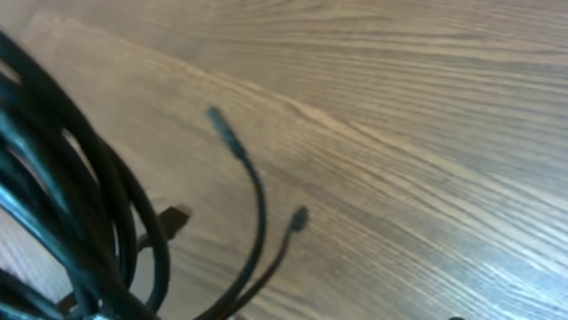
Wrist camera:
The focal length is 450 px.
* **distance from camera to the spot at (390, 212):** 14.9 in
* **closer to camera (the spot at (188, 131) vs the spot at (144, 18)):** The spot at (188, 131)
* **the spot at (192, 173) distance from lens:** 20.1 in
